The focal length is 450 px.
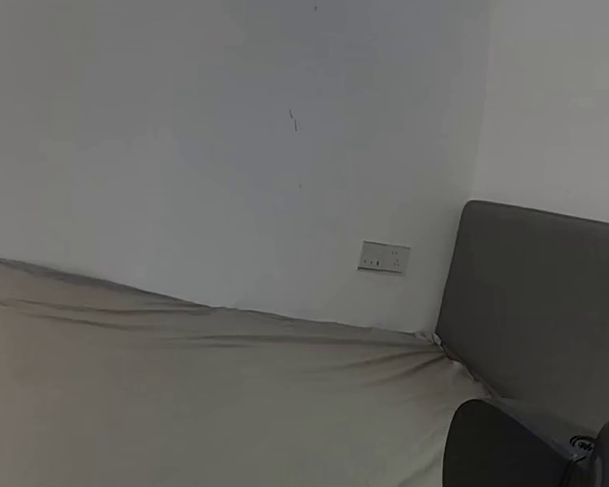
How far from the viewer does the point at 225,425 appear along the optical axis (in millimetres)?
812

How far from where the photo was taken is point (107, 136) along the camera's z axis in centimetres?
130.8

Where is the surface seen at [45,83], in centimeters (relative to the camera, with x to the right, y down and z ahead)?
(-84.6, -52.7, 123.4)

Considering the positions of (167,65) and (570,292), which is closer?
(570,292)

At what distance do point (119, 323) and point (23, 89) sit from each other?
2.834 feet

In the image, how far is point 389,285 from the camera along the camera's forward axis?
157.4cm

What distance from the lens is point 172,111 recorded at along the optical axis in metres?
1.334

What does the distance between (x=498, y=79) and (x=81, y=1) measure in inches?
57.78

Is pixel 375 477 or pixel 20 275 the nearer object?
pixel 375 477

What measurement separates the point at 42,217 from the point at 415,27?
4.774ft

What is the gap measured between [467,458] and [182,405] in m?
0.847

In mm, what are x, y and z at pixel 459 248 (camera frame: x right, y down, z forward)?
(537, 25, 1503)

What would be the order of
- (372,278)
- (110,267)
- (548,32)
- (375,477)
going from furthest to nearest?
(372,278)
(110,267)
(548,32)
(375,477)

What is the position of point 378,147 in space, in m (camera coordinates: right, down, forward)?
(0.257, -0.315, 1.479)

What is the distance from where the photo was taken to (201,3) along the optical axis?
1.286m

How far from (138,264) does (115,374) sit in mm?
583

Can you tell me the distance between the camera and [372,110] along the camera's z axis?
1453mm

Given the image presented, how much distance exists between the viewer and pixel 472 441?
3.60 inches

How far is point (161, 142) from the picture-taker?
1346 millimetres

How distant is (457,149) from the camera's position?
1.534 meters

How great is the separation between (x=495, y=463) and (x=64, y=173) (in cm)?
149.6

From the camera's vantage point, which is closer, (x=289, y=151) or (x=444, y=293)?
(x=289, y=151)

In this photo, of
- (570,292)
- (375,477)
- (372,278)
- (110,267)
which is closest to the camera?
(375,477)
